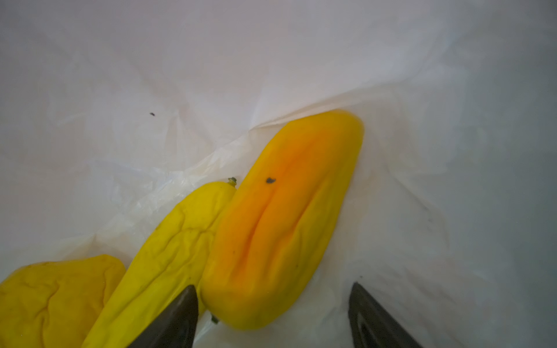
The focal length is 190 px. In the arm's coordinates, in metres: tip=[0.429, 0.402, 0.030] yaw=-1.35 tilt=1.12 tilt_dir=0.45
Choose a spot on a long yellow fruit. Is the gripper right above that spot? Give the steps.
Long yellow fruit: at (279, 218)
Spot straight below the gripper: (274, 293)
Error right in the picture ≈ 0.008 m
Error up in the picture ≈ 0.030 m
Picture right, in the arm's axes = (cos(yaw), sin(yaw)) = (cos(-1.35), sin(-1.35)) = (0.219, -0.976)
Picture up, in the arm's axes = (-sin(yaw), cos(yaw)) = (0.976, 0.219)
Move = error right * picture right + error up * picture up = 0.008 * (0.219, -0.976) + 0.030 * (0.976, 0.219) = (0.031, -0.001) m
Target = tip + move = (0.429, 0.402) + (0.031, -0.001) = (0.460, 0.401) m
Length of the move = sqrt(0.031^2 + (-0.001)^2) = 0.031 m
Lined up (within 0.02 m)? 0.031 >= 0.02, so no
